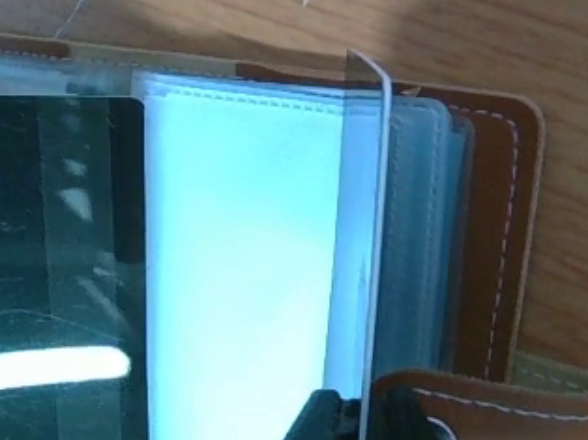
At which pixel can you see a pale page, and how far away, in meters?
(236, 285), 0.132 meters

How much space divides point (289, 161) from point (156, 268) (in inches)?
1.37

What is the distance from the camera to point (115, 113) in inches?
5.38

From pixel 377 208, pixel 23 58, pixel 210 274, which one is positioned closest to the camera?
pixel 377 208

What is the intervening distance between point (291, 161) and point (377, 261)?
0.024 m

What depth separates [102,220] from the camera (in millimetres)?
141

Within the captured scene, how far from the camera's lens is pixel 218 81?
128 millimetres

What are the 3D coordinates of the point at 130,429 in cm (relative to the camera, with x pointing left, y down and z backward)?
(3.2, 4.1, -15.0)

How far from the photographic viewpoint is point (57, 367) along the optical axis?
0.484ft

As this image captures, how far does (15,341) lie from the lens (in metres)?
0.146

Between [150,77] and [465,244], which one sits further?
[150,77]

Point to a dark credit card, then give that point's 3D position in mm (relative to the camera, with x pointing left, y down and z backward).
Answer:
(2, 193), at (53, -5, -140)

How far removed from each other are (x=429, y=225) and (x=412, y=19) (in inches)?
1.36

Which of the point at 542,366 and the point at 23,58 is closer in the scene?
the point at 542,366

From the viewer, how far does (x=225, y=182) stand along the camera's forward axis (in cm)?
12.9

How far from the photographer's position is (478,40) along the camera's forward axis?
113 millimetres

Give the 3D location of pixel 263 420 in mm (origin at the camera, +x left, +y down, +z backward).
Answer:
(5, 36, -135)

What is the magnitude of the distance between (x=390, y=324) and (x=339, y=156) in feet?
0.092

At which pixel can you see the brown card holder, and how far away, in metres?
(499, 210), 0.111 metres

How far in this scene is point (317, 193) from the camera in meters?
0.122
